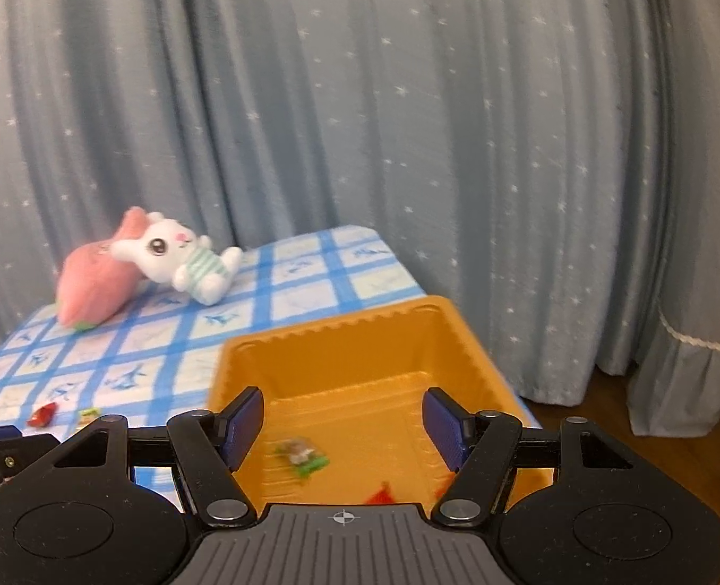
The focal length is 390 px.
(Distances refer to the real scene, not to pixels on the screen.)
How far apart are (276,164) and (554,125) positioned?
667 millimetres

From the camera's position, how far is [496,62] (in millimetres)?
778

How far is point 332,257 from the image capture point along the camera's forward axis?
66.2 cm

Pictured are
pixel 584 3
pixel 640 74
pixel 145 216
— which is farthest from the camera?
pixel 640 74

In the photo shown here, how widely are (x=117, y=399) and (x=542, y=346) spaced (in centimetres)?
111.9

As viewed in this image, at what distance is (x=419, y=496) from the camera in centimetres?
25.6

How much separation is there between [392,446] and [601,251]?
0.911 metres

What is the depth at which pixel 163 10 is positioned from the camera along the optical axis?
0.552 meters

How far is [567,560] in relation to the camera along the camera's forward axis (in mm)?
41

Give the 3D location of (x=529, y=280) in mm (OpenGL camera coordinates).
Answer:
(478, 35, -1056)

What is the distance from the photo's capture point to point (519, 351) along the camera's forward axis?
1164 mm

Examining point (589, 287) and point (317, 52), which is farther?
point (589, 287)

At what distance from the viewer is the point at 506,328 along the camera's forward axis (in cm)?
113.5

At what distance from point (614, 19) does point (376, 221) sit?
852mm

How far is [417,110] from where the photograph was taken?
2.475 ft

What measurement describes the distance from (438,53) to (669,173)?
2.550 feet

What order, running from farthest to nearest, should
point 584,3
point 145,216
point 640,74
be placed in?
1. point 640,74
2. point 584,3
3. point 145,216

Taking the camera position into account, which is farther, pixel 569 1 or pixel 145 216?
pixel 569 1

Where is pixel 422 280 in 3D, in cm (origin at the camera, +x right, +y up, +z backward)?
(14.9, 3.0, -93.5)

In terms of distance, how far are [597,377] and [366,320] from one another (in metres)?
1.279

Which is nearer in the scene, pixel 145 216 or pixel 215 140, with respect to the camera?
pixel 145 216

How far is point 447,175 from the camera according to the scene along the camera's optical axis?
817mm

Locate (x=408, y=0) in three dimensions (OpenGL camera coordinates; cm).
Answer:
(10.3, 58.5, -63.9)
